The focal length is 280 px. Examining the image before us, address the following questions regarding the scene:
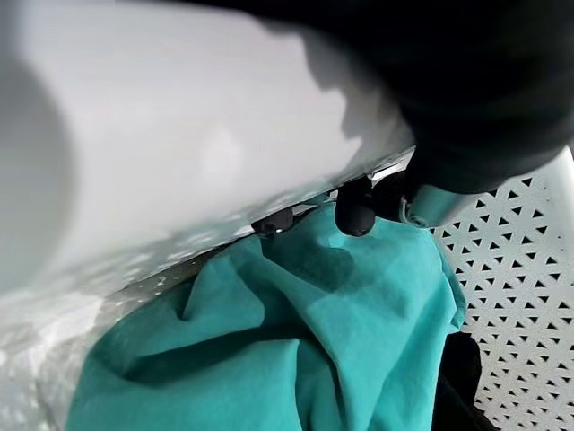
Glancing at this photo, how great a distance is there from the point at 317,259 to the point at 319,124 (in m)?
0.09

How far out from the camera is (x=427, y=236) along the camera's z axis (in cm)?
16.4

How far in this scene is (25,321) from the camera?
84mm

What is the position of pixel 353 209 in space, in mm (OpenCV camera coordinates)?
(25, -9, 115)

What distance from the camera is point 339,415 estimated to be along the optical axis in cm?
10.6

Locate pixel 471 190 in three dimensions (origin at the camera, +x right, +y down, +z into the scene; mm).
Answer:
(50, -12, 79)

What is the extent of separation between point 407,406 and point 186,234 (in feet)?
0.37

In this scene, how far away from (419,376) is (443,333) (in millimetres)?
27

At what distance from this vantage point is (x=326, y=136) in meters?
0.06

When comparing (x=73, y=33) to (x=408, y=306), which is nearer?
(x=73, y=33)

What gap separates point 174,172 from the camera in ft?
0.16

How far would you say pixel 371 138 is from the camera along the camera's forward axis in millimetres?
71

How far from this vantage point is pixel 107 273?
70 mm

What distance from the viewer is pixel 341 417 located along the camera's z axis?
0.350ft

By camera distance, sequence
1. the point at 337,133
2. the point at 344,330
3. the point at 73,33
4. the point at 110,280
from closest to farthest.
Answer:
1. the point at 73,33
2. the point at 337,133
3. the point at 110,280
4. the point at 344,330

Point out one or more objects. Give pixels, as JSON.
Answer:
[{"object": "teal cloth", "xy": [296, 332]}]

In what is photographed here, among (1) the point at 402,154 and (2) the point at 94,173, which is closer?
(2) the point at 94,173

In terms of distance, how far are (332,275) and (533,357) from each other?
23.4 cm
